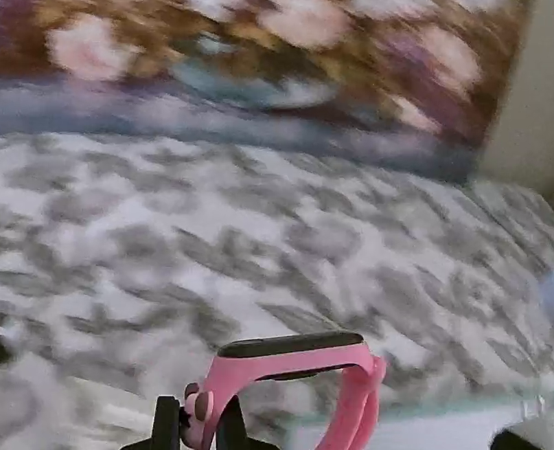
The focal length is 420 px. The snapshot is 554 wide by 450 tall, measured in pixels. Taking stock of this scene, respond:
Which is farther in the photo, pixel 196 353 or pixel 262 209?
pixel 262 209

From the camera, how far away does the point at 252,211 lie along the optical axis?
1.219 feet

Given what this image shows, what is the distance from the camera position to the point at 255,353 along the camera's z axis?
0.400 ft

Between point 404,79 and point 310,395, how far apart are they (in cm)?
32.0

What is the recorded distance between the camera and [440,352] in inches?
12.45

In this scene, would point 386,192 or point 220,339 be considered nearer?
point 220,339

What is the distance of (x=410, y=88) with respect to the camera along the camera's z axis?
414 mm

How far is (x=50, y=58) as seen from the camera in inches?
13.82

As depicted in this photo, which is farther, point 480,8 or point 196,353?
point 480,8

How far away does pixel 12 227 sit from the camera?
30.3cm

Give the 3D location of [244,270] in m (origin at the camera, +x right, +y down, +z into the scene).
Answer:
(-0.025, 0.035, 0.324)

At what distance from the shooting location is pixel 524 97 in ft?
1.624

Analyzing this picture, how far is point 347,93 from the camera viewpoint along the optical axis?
0.414m

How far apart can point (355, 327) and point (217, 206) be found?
15.5cm

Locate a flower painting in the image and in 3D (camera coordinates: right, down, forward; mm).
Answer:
[228,1], at (-34, -207, 348)

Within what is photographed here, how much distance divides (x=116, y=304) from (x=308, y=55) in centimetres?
28.8

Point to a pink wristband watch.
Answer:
(303, 378)

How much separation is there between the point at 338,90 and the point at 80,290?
1.004 feet

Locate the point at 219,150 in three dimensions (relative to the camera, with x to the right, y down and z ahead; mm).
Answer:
(-57, -77, 425)
